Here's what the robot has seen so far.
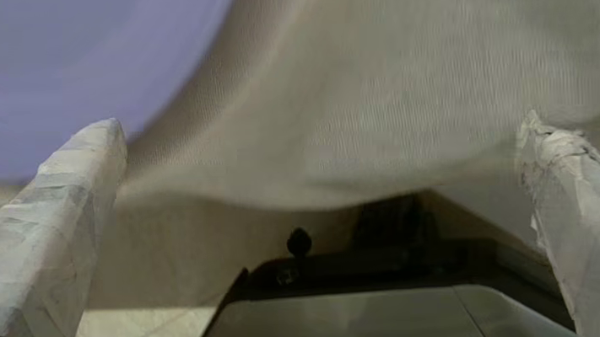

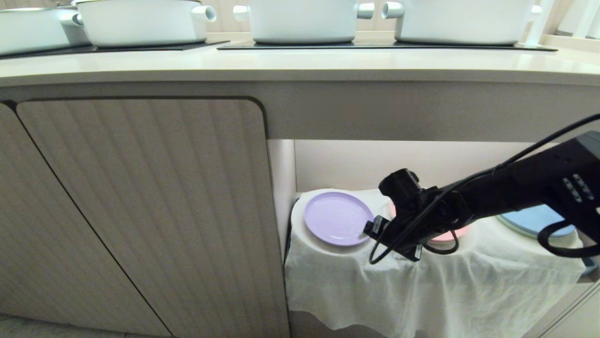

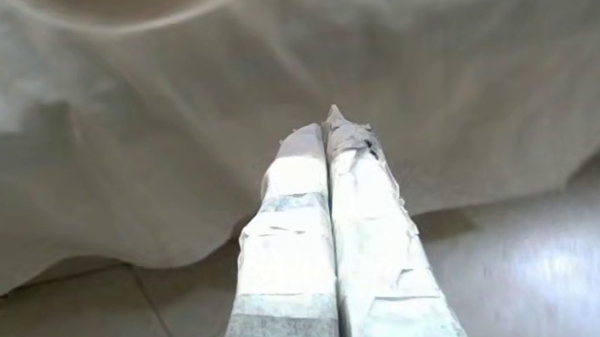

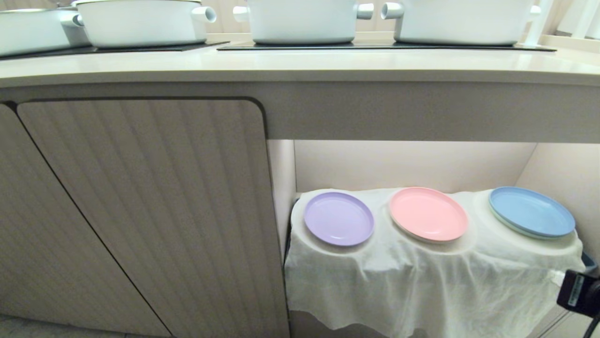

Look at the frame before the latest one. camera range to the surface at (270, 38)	0.315 meters.
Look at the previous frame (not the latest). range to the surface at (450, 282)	0.707 meters.
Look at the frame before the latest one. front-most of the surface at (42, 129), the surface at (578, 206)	The surface at (42, 129).
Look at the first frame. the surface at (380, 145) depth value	0.172 meters.
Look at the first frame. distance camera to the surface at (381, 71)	0.157 meters.
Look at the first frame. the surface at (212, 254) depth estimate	0.815 meters.
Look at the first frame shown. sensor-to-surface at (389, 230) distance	0.586 meters.
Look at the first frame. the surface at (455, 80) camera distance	0.155 meters.
